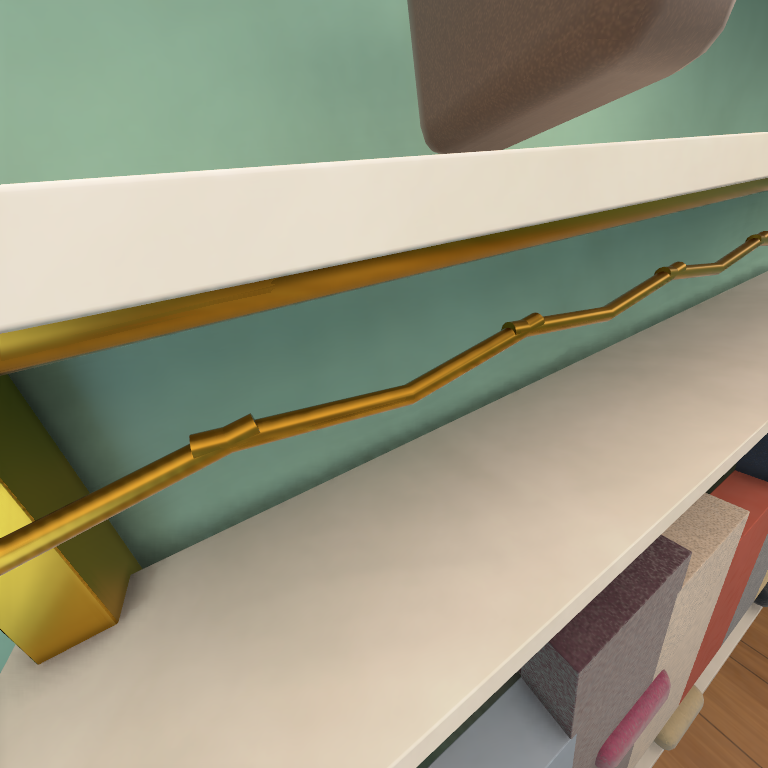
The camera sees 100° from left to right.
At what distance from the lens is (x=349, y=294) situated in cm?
47.4

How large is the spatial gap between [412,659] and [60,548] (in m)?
0.348

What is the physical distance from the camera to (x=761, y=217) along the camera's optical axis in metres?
1.087

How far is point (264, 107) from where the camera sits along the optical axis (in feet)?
1.201

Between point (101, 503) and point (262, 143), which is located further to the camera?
point (262, 143)

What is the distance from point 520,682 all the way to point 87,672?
1.810 feet

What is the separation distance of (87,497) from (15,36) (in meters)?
0.409

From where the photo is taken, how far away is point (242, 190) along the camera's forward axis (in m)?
0.089

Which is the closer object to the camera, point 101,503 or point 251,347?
point 101,503

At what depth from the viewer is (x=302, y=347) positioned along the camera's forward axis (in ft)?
1.517

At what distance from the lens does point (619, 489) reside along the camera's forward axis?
39.4cm

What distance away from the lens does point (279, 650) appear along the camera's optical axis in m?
0.296

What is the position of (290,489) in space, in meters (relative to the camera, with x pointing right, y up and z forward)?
(-0.152, -0.172, 0.516)

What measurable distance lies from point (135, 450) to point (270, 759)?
0.341 metres

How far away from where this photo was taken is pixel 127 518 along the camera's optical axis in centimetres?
41.5

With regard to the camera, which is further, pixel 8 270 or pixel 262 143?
pixel 262 143

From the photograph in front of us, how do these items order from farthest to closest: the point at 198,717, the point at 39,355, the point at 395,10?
1. the point at 395,10
2. the point at 198,717
3. the point at 39,355

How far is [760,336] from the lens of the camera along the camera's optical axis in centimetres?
70.2

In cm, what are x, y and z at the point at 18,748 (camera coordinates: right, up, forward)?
(-30.3, -30.2, 26.3)

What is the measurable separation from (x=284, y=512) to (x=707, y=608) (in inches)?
34.22

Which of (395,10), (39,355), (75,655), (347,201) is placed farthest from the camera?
(395,10)

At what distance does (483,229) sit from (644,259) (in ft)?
3.178

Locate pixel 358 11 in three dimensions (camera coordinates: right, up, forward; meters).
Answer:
(-0.031, 0.450, 0.384)
